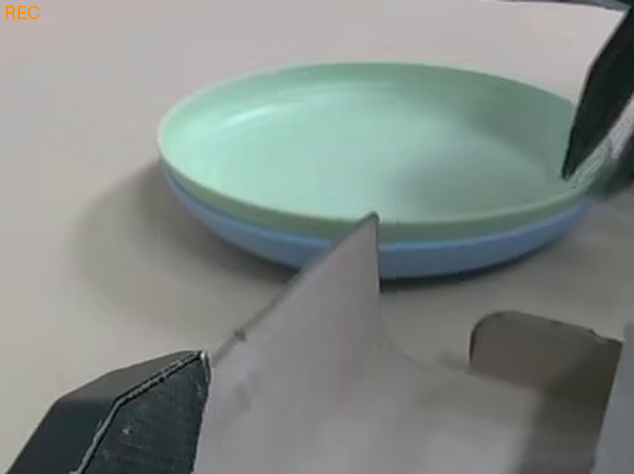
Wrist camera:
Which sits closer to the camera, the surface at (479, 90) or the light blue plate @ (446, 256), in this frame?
light blue plate @ (446, 256)
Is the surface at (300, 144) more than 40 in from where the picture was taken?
No.
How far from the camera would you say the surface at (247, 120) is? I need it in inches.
15.0
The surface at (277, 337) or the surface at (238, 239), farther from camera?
surface at (238, 239)
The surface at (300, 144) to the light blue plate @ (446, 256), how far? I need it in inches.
5.3
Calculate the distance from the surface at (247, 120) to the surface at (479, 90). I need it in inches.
4.7
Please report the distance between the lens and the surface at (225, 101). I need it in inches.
15.0
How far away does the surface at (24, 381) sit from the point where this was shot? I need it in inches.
9.3
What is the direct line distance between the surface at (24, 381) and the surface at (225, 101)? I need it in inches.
7.4
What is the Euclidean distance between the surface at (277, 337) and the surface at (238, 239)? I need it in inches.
3.9
